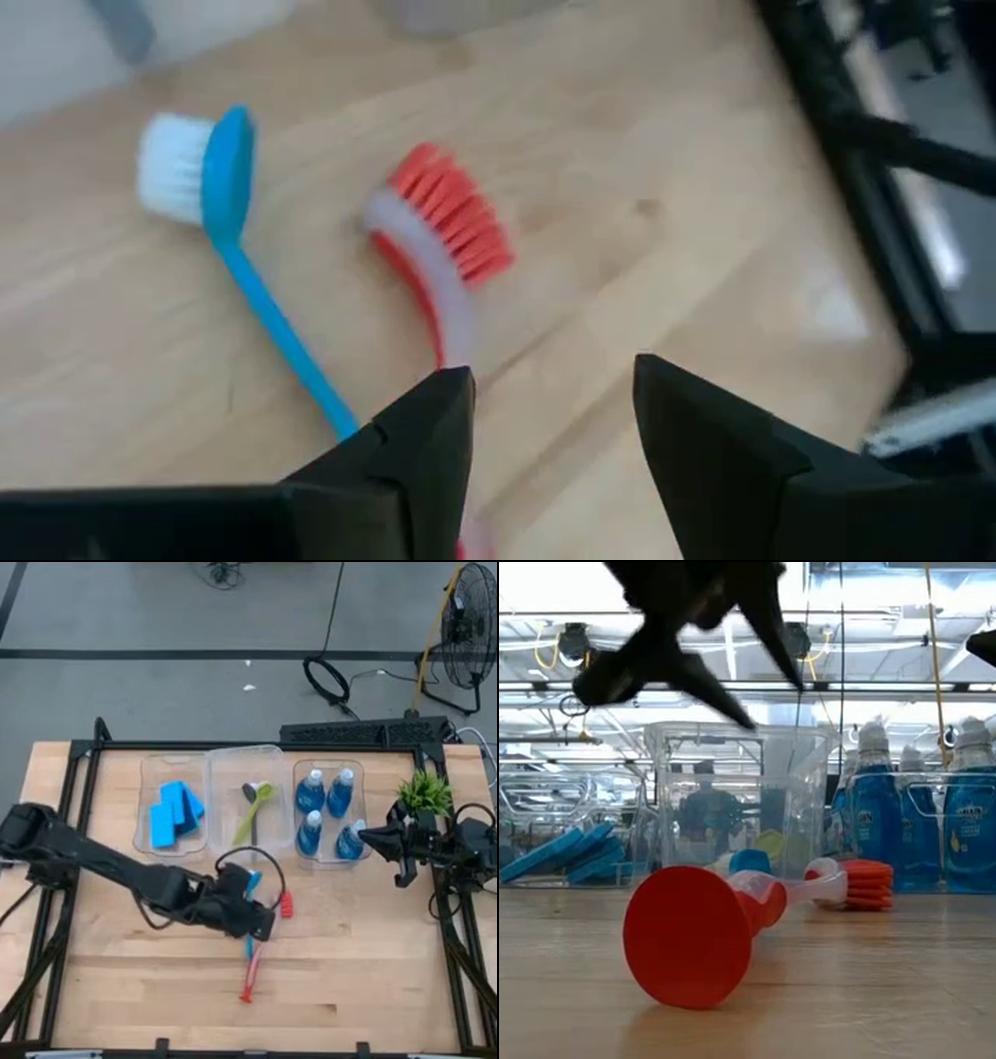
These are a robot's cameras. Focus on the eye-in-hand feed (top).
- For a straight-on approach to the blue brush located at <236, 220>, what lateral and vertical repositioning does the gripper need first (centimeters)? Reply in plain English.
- Just 10.8 centimeters left and 1.5 centimeters up.
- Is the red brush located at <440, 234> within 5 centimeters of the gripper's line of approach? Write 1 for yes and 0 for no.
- 1
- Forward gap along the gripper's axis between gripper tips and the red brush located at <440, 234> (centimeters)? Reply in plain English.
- I'd say 12.5 centimeters.
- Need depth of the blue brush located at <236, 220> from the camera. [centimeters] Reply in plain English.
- Looks like 18.4 centimeters.
